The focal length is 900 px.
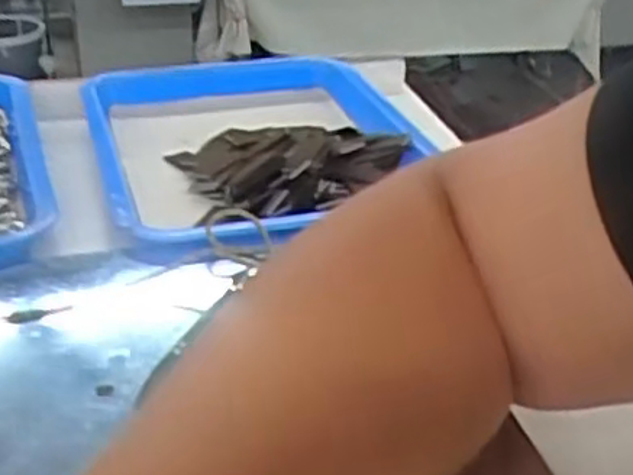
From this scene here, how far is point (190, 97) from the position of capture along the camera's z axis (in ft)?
2.447

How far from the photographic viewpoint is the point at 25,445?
0.373 metres

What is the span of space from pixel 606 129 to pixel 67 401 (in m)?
0.252

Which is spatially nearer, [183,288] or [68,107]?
[183,288]

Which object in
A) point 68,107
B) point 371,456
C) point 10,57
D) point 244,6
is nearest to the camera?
point 371,456

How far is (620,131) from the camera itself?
29.5cm

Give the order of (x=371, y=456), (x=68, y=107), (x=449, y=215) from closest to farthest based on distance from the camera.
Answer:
(x=371, y=456), (x=449, y=215), (x=68, y=107)

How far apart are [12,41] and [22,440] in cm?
232.4

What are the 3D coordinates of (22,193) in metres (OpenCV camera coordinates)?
(-0.189, -0.028, 0.574)

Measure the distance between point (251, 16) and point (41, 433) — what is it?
200.4 centimetres

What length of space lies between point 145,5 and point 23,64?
0.466m

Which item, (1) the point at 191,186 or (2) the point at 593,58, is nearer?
(1) the point at 191,186

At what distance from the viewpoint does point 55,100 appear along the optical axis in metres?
0.695

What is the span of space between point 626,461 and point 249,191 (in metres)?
0.278

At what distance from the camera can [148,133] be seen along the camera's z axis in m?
0.691

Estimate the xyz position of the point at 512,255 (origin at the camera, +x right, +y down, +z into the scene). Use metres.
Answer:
(0.078, 0.007, 0.361)

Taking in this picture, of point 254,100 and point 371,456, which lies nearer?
point 371,456

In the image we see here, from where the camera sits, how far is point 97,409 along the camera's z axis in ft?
1.276

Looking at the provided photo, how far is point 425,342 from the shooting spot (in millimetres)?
329

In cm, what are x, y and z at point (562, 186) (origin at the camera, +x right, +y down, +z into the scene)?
(9.8, -2.1, 36.1)

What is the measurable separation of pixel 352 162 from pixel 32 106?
0.839ft

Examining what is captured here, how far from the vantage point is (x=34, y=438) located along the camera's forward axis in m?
0.377

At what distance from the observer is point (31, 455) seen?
0.368 m
